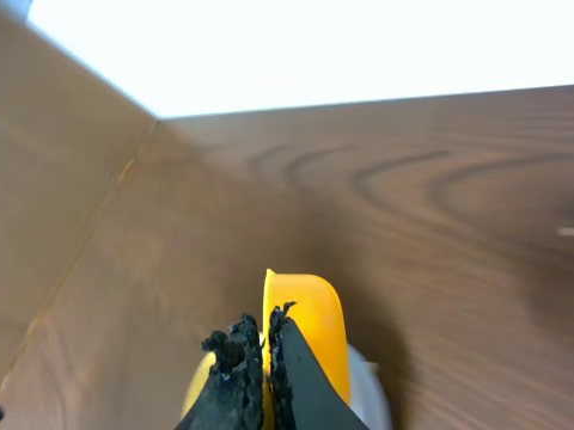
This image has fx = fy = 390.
Which is further off, the spot at column 37, row 61 or the spot at column 413, row 292?
The spot at column 37, row 61.

Measure how far the spot at column 90, row 114 and the spot at column 486, row 49 are from each other. (in millimeters) Write numbers in words.
Eight hundred thirty-six millimetres.

Depth reading at the spot at column 486, row 49 (millimeters)? Write numbers in words.
Three hundred twenty-nine millimetres.

Please determine how far apart the spot at column 99, row 196 and the spot at column 37, row 61 are. (in millimeters) Write numbers in words.
Three hundred twenty-five millimetres.

Is the spot at column 5, row 243 at less than 1700 millimetres from the camera? (Y/N)
Y.

The spot at column 568, row 29 is how far from the spot at column 5, row 243 (millimeters)? Write numbers in words.
Nine hundred ninety-eight millimetres.

I want the one farther from the camera, the spot at column 90, row 114 or the spot at column 568, row 29.
The spot at column 90, row 114.

